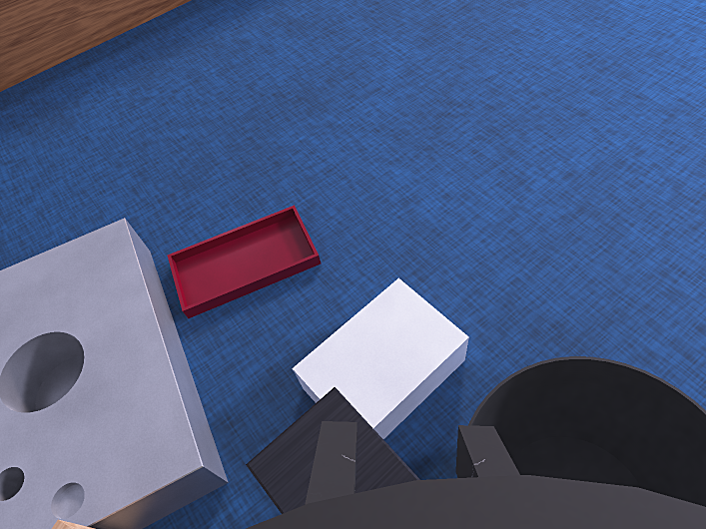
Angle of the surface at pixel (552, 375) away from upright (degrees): 12°
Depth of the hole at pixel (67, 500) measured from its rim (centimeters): 0.4 centimetres
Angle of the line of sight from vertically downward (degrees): 34°
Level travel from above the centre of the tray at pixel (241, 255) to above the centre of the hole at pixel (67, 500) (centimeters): 16.8 centimetres
